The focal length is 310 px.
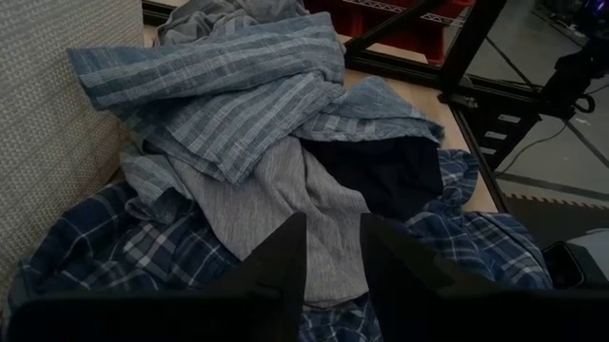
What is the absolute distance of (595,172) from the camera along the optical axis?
1996mm

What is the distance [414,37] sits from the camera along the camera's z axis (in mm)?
1749

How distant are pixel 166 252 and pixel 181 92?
0.117m

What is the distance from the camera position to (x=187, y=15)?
370 millimetres

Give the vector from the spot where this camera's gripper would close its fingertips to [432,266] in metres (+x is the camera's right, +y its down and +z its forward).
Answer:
(0.017, 0.001, -0.042)

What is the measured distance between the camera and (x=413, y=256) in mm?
72

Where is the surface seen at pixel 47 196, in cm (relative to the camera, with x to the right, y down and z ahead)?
(-18.8, 1.7, 22.0)

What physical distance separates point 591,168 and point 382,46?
2.182 metres

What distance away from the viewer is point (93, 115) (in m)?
0.249

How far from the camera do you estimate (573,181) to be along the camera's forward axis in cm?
188.0

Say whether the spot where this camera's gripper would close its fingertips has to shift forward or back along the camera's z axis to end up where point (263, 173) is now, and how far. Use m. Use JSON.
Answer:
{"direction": "forward", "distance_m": 0.110}

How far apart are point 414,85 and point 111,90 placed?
21.62 inches

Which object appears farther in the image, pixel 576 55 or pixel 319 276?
pixel 576 55

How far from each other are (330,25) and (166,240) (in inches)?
9.54

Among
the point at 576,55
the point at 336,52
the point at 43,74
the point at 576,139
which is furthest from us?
the point at 576,139

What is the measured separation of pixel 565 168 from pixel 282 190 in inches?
95.77

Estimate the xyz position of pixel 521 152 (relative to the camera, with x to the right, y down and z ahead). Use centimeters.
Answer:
(141.6, -13.7, 201.0)

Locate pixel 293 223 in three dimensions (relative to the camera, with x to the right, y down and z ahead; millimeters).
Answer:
(-4, 15, 94)

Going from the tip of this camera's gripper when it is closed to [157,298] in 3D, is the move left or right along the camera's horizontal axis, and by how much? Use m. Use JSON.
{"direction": "left", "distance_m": 0.027}

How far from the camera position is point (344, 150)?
247 millimetres

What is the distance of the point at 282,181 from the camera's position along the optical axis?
0.731 ft

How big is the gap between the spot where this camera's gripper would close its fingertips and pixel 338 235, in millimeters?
128

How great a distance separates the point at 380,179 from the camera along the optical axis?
0.249 m

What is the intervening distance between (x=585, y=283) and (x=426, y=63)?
0.528 metres

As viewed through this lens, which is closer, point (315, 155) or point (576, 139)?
point (315, 155)

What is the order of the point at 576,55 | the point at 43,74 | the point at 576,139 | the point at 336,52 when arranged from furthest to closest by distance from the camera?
the point at 576,139 → the point at 576,55 → the point at 336,52 → the point at 43,74
